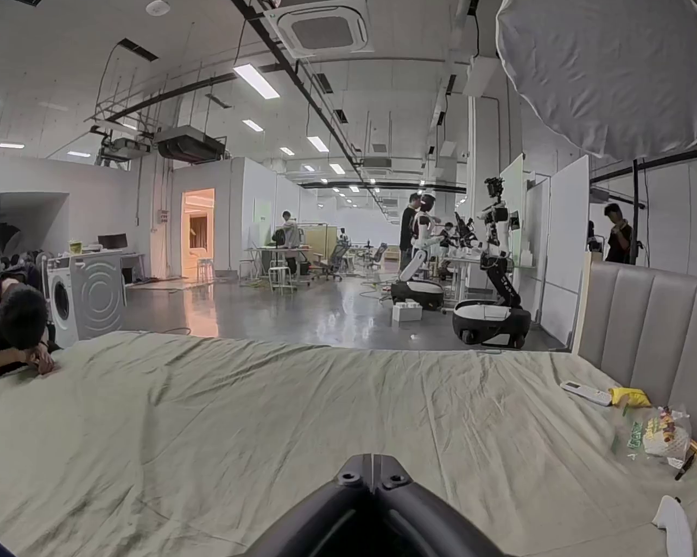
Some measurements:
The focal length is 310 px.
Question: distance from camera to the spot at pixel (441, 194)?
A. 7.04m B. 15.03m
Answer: A

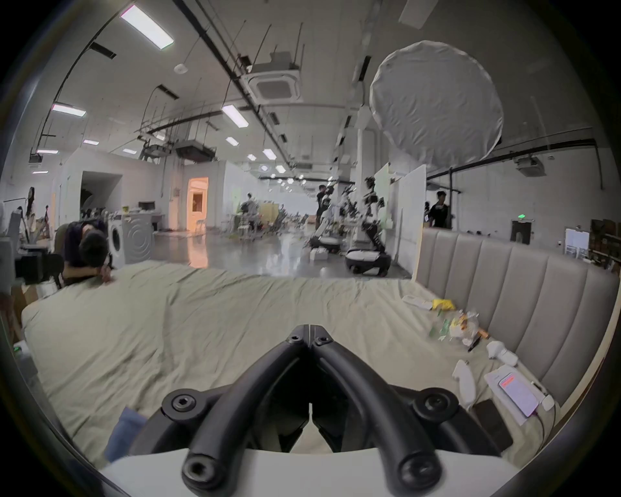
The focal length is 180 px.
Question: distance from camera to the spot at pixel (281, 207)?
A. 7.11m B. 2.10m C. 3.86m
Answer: A

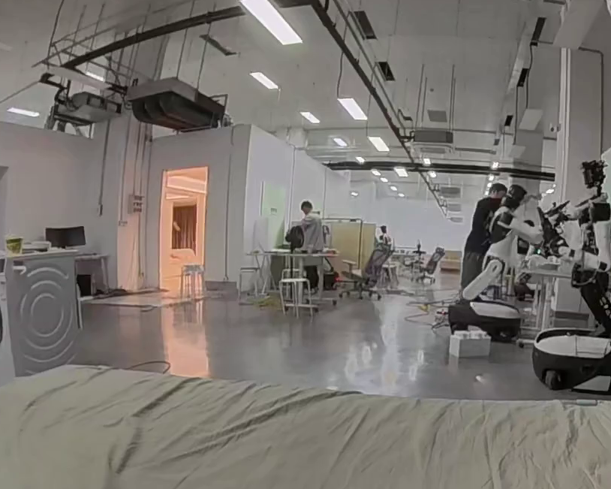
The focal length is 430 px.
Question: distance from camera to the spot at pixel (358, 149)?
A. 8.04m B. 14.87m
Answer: A

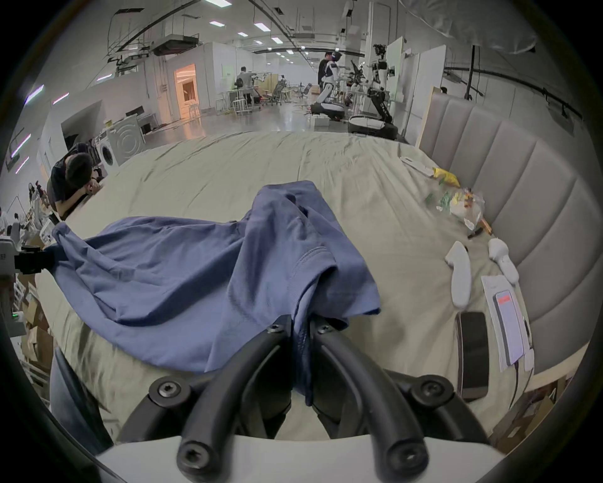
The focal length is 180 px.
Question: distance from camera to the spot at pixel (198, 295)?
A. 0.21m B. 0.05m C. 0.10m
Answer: A

